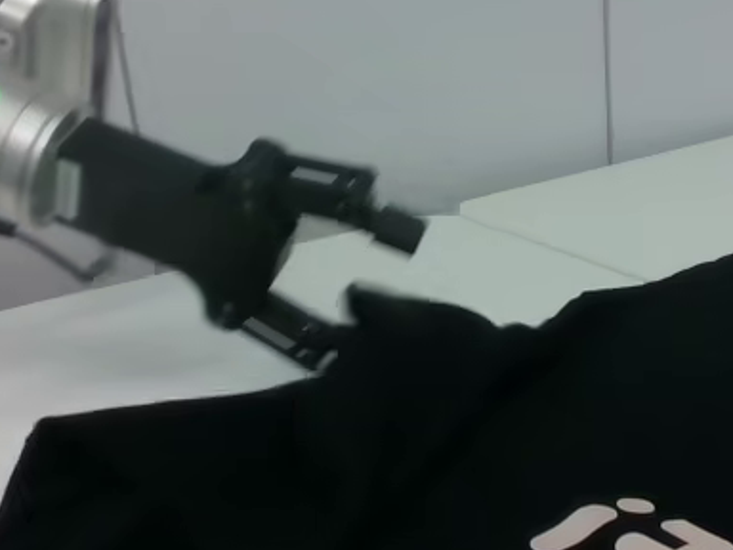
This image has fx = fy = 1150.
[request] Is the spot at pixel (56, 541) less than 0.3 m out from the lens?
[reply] No
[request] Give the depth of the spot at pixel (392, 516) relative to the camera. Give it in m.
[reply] 0.446
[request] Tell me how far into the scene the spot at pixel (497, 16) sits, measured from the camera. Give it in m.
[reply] 0.916
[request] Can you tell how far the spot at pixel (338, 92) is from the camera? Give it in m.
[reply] 0.884
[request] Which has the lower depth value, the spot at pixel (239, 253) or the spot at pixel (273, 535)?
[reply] spot at pixel (273, 535)
